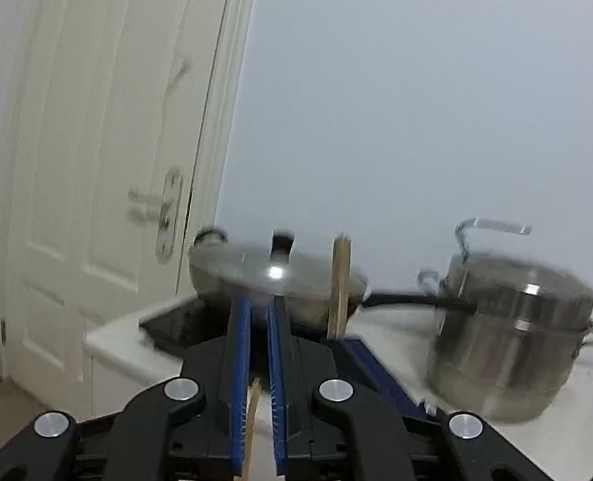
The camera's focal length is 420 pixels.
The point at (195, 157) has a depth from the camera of 1030 millimeters.
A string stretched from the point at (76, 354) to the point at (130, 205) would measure 588 millimeters.
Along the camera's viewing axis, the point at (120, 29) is 1064 millimeters out.
